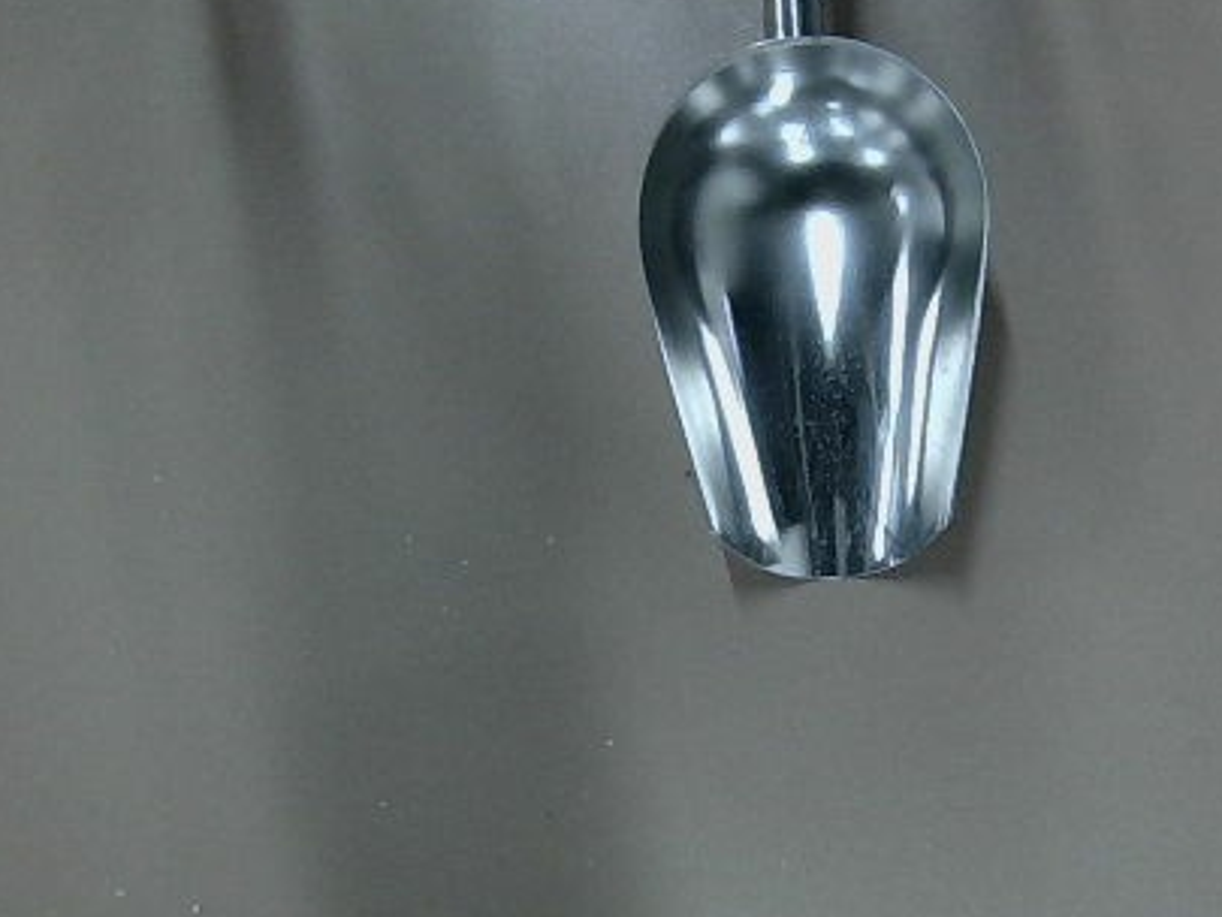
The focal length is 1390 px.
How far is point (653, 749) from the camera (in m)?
0.41
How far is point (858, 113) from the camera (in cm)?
37.8
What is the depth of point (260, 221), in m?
0.44
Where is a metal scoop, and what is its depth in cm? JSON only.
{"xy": [816, 321], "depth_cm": 38.6}
